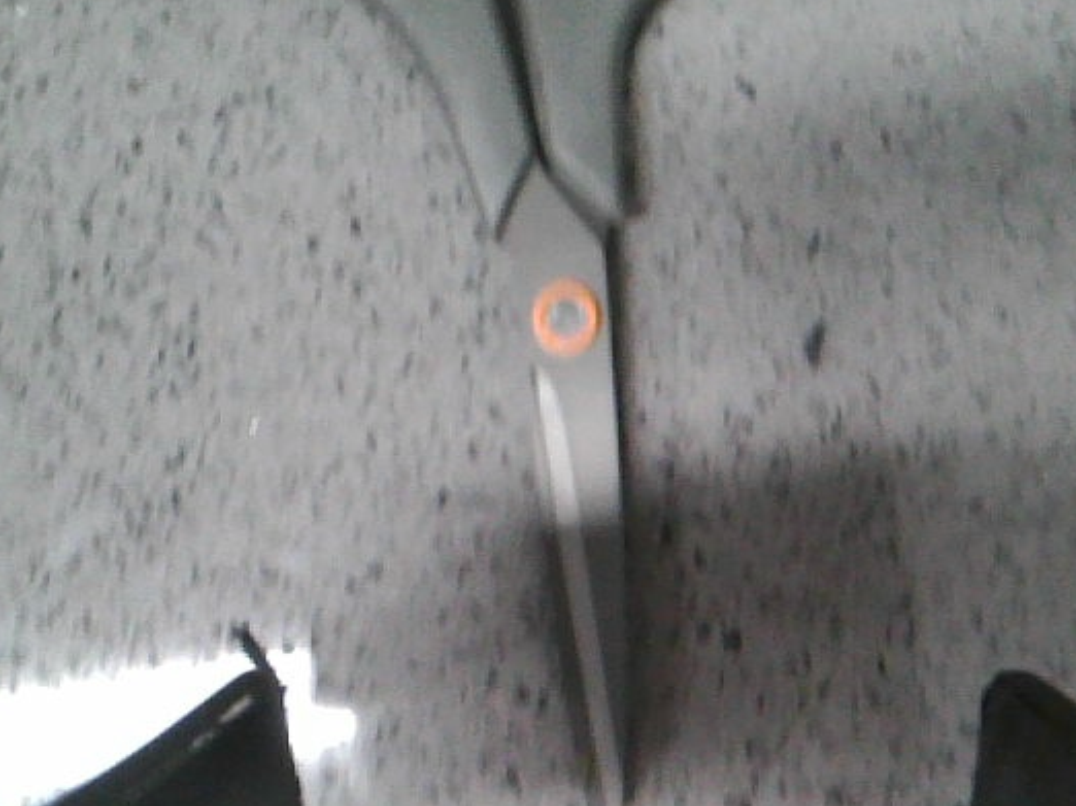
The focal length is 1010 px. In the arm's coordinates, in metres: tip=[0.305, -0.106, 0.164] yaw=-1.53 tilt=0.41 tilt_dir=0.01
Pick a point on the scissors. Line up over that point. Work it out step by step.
Scissors: at (528, 66)
Going straight down, the gripper lands at: (647, 670)
Gap right in the image ≈ -0.017 m
Gap up in the image ≈ 0.099 m
Image right, in the arm's axes = (cos(yaw), sin(yaw)) = (cos(-1.53), sin(-1.53)) = (0.041, -0.999)
Image up, in the arm's axes = (-sin(yaw), cos(yaw)) = (0.999, 0.041)
Move = gap right × image right + gap up × image up = -0.017 × (0.041, -0.999) + 0.099 × (0.999, 0.041) = (0.098, 0.021) m
Target = tip + move = (0.305, -0.106) + (0.098, 0.021) = (0.403, -0.085) m
Distance to move = √(0.098² + 0.021²) = 0.100 m
Already lined up (within 0.02 m)? 0.100 ≥ 0.02, so no
